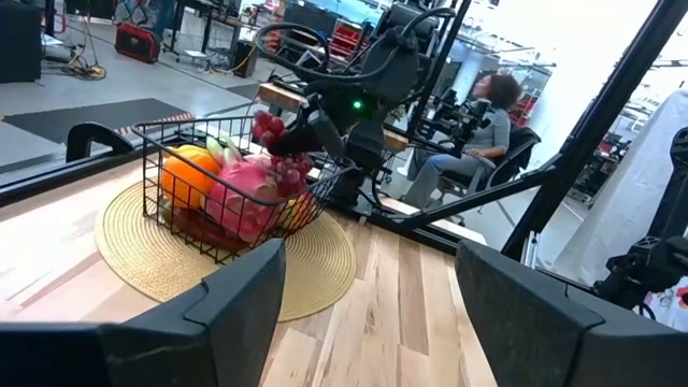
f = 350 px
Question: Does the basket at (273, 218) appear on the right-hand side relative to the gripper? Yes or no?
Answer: no

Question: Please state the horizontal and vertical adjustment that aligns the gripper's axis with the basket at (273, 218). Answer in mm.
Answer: left by 101mm, then down by 117mm

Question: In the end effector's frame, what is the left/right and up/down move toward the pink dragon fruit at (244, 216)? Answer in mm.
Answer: left by 129mm, then down by 104mm

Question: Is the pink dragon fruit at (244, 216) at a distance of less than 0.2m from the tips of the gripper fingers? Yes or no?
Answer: no

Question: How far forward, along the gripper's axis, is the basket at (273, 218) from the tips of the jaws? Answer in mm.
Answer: about 298mm

